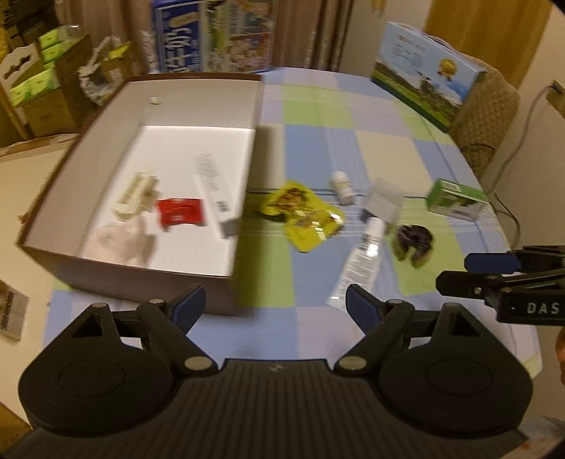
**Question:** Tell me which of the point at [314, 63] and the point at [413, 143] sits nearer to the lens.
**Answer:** The point at [413, 143].

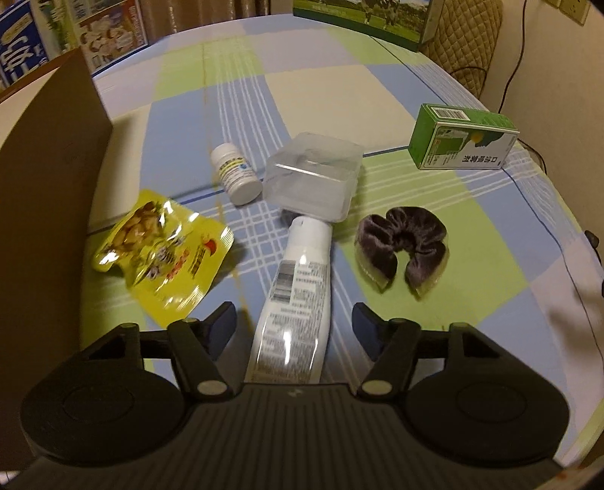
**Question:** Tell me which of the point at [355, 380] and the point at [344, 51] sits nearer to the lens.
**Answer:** The point at [355, 380].

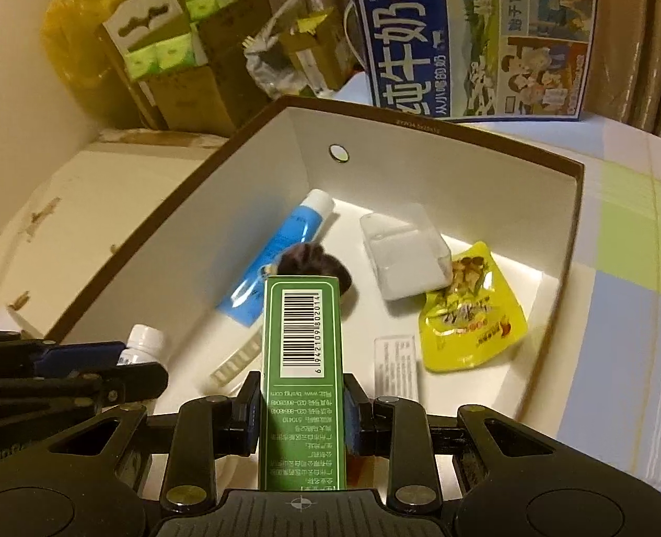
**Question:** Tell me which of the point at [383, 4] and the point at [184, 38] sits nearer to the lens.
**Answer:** The point at [383, 4].

